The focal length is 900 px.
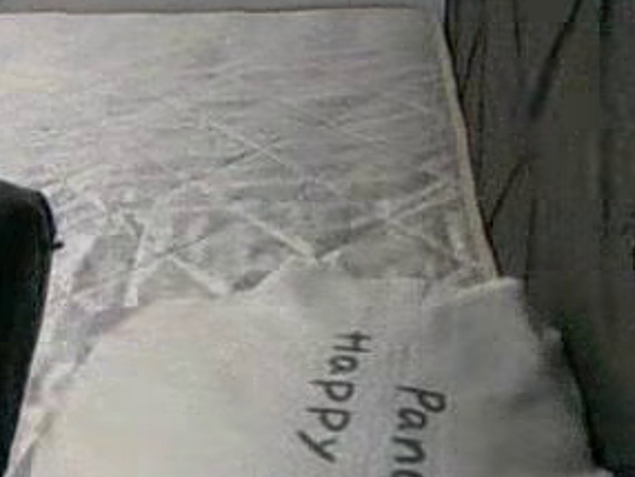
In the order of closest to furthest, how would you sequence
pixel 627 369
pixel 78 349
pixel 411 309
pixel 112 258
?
pixel 627 369, pixel 411 309, pixel 78 349, pixel 112 258

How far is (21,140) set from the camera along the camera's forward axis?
985 millimetres

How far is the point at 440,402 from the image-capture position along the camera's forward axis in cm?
43.6

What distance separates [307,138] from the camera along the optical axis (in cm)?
96.9

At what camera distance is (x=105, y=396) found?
17.88 inches

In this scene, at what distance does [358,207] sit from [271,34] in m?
0.425

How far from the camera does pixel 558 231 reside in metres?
0.530

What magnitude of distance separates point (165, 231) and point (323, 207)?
15.0 cm

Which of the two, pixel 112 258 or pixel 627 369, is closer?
pixel 627 369

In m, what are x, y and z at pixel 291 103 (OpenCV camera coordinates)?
(-0.030, -0.156, 1.036)

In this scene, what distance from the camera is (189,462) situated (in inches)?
15.98

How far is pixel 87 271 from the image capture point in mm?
797

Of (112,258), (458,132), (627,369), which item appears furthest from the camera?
(458,132)

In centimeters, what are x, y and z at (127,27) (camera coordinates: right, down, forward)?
(-26.5, -29.3, 123.5)

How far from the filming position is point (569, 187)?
49.6 cm

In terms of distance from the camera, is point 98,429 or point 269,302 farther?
point 269,302

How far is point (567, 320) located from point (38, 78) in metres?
0.821

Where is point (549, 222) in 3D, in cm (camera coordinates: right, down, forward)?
(13.8, -1.0, 55.1)

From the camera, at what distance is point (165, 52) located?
1.167 m

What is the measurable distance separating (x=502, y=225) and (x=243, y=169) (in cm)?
30.6

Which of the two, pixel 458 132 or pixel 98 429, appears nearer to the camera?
pixel 98 429

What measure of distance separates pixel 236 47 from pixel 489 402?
81.9cm

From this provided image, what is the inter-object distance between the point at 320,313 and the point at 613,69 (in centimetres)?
19.6
